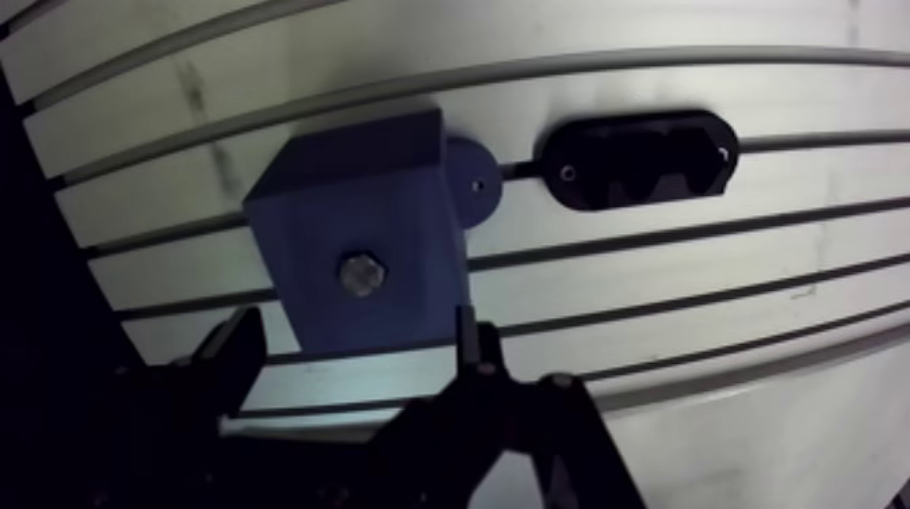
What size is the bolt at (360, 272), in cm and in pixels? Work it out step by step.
Physical size: about 1.7 cm
Edge pixels: (345, 258), (376, 288)
Size in the image = sqrt((376 - 345)^2 + (288 - 258)^2) = 43 px
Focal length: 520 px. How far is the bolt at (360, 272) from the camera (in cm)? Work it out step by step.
Depth = focal length * physical size / size in the image = 520 * 1.7 / 43 = 20.6 cm
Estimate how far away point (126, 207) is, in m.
0.253
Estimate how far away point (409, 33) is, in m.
0.211
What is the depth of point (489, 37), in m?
0.212
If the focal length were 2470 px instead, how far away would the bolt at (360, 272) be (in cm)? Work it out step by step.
Depth = focal length * physical size / size in the image = 2470 * 1.7 / 43 = 97.7 cm
